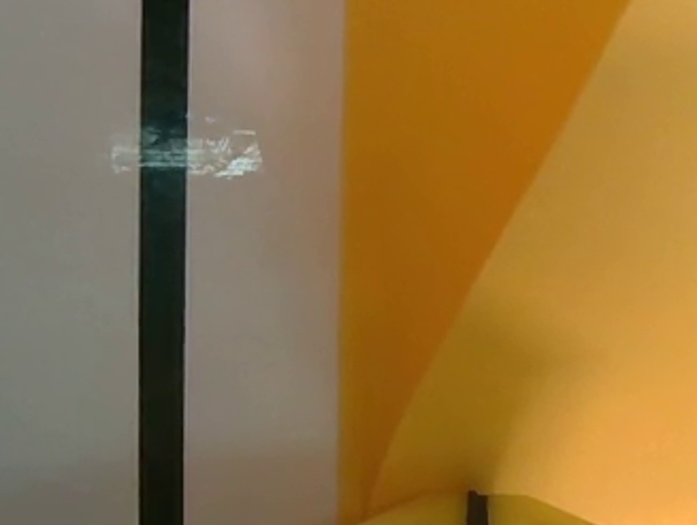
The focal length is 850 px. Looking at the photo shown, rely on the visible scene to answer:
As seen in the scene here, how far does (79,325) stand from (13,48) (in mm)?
23

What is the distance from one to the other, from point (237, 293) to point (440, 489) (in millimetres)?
32

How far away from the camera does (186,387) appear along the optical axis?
0.260ft

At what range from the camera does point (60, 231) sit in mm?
73

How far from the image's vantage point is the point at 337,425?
0.086m

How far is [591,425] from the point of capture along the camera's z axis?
0.322 ft

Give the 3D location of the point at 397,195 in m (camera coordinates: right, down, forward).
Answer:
(0.005, -0.007, 0.085)

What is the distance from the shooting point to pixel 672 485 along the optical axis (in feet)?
0.351

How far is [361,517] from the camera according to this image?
0.089 m

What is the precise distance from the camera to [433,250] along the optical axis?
87 mm

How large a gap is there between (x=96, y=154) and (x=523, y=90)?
4.3 cm

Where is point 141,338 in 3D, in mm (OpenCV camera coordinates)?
(-18, 7, 77)

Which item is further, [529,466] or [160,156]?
[529,466]

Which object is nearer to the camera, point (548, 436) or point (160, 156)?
point (160, 156)

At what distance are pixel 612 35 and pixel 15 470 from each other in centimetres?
7.2

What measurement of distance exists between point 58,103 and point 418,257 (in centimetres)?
3.6

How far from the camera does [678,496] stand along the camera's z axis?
0.355 ft

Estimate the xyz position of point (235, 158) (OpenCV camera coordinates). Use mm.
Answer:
(-10, -9, 77)

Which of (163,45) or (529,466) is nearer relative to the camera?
(163,45)

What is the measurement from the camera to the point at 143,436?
0.257 feet
